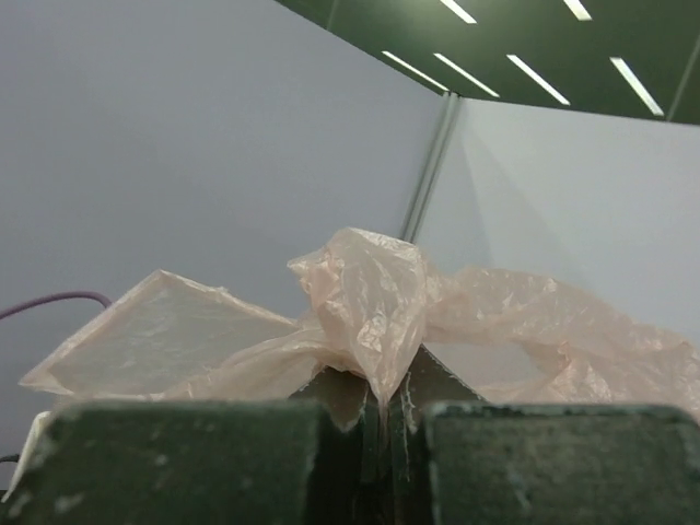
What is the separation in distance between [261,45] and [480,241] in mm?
511

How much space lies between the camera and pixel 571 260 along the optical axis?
767 mm

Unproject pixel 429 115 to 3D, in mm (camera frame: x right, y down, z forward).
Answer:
(168, -308, 979)

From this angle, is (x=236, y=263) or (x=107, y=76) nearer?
(x=107, y=76)

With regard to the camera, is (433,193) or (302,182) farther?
(433,193)

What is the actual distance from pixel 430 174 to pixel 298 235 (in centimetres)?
32.0

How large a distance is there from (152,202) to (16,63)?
221 mm

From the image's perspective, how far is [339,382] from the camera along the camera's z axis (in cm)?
8.7

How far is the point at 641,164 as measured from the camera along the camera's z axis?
27.62 inches

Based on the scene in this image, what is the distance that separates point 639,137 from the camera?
710 millimetres

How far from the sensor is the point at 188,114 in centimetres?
71.5

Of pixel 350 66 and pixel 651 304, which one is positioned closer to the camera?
pixel 651 304

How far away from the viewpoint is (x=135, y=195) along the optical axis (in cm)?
70.5

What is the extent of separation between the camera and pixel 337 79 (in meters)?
0.834

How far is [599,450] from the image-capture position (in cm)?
3.0

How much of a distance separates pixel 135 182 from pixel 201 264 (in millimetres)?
162

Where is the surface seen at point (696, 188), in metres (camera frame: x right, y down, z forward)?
(0.506, -0.108, 0.644)
